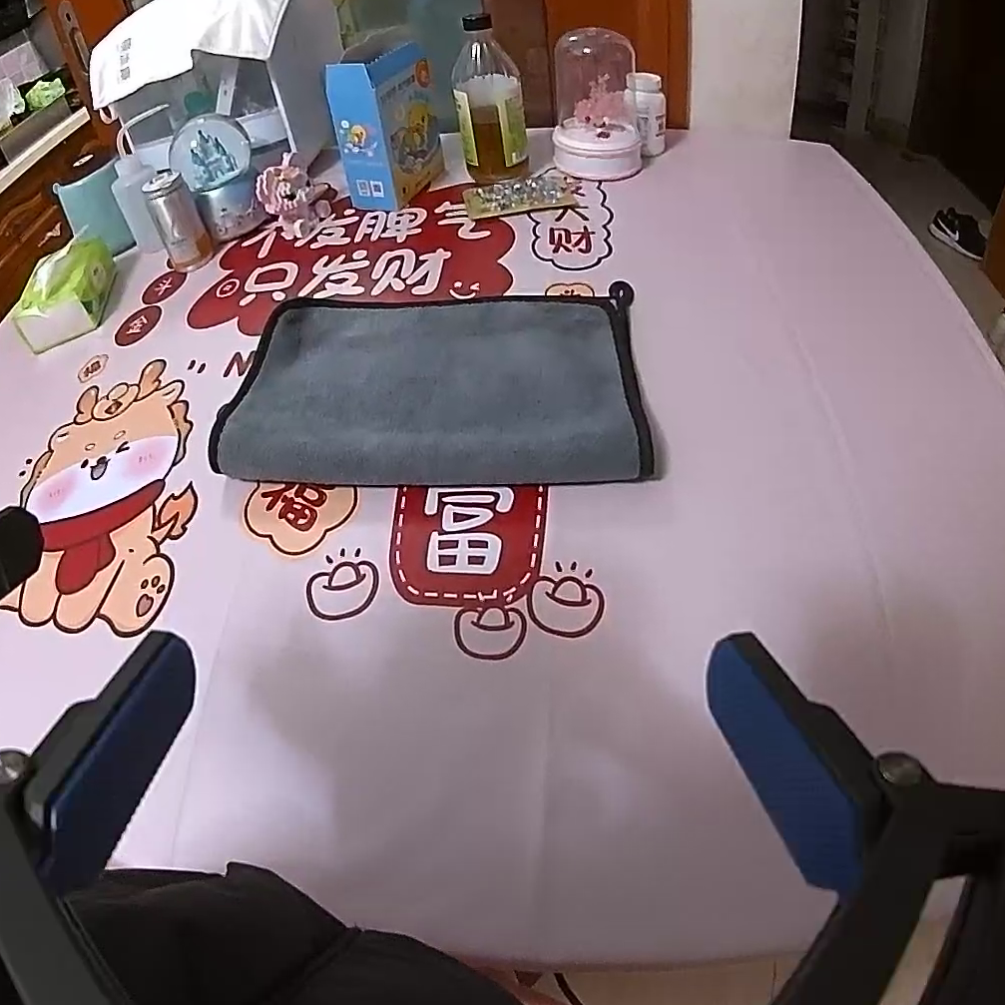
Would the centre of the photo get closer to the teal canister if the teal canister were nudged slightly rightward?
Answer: Yes
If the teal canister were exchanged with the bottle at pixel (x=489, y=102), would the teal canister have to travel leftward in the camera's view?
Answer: No
